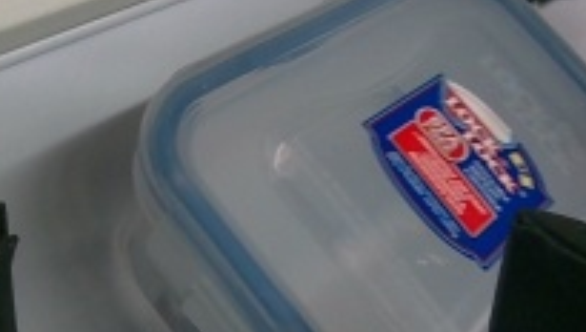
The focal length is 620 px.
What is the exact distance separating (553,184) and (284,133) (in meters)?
0.065

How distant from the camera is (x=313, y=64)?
13.2 cm

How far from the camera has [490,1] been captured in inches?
6.86

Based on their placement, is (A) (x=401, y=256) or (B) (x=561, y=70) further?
(B) (x=561, y=70)

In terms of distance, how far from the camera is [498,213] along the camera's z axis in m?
0.132

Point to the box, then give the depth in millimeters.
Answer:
[390, 233], 118 millimeters

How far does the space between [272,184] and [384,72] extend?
0.140ft

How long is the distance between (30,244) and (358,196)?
0.076 m

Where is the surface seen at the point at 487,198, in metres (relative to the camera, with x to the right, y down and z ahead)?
(0.039, 0.007, 0.133)

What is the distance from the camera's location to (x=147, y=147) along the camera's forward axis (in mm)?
105

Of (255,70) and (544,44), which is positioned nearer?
(255,70)

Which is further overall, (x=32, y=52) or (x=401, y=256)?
(x=32, y=52)

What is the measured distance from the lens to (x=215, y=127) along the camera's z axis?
4.45 inches

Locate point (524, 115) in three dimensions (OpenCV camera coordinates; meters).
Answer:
(0.052, -0.011, 0.154)

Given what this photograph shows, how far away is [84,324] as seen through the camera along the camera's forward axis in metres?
0.133

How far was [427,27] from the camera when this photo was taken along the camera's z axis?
0.155m

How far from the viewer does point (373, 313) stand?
10.8 centimetres

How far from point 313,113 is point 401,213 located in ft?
0.084
